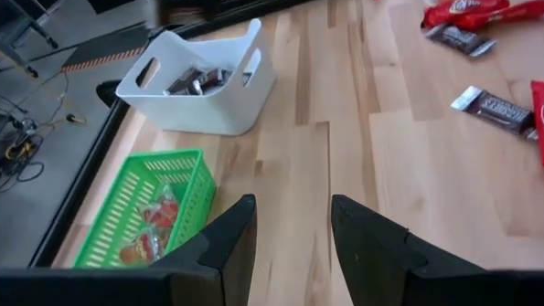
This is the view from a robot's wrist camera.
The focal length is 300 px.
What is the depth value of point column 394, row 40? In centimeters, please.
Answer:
Around 38.3 centimeters.
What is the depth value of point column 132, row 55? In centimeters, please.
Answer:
Around 277.6 centimeters.
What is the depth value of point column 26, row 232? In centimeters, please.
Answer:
Around 183.1 centimeters.
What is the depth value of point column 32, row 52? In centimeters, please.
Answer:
Around 379.3 centimeters.
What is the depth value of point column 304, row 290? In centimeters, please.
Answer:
Around 25.0 centimeters.
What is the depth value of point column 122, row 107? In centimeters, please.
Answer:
Around 51.8 centimeters.
